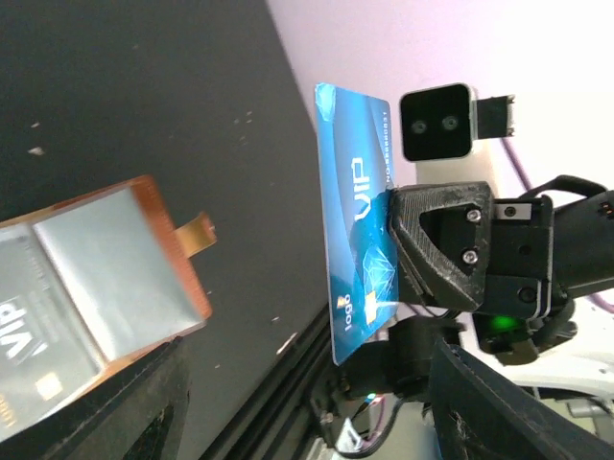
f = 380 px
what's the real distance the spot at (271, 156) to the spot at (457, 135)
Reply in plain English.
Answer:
The distance from the spot at (271, 156) to the spot at (457, 135) is 31.5 centimeters.
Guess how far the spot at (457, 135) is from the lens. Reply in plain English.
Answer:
Relative to the camera, the spot at (457, 135) sits at a depth of 21.8 centimeters.
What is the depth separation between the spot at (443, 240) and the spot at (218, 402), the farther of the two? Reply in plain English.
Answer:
With the spot at (443, 240) set to zero depth, the spot at (218, 402) sits at 10.4 centimeters.
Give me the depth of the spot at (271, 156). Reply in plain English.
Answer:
Seen from the camera, the spot at (271, 156) lies at a depth of 49.9 centimeters.
